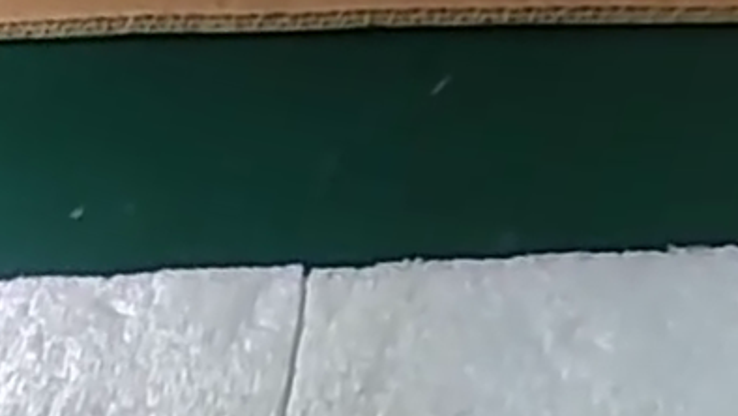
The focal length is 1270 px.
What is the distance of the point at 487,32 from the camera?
0.358m

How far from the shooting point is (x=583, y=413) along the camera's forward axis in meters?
0.251

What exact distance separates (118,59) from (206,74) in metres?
0.028

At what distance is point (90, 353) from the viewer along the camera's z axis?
0.271 metres

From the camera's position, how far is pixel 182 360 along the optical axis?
0.267 m

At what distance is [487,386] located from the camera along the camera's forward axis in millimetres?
258

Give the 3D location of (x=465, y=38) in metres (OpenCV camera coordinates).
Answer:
(0.027, -0.047, 0.357)

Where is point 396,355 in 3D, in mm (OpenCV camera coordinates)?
(5, 30, 265)

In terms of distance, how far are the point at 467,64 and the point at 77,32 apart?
117 mm

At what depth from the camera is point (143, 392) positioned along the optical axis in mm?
262

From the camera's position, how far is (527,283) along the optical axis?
0.915 feet

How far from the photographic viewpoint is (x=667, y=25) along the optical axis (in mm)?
357

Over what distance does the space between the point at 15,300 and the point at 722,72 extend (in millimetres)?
196

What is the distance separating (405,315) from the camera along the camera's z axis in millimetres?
274

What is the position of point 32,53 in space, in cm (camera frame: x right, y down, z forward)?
(-10.1, -4.6, 37.4)
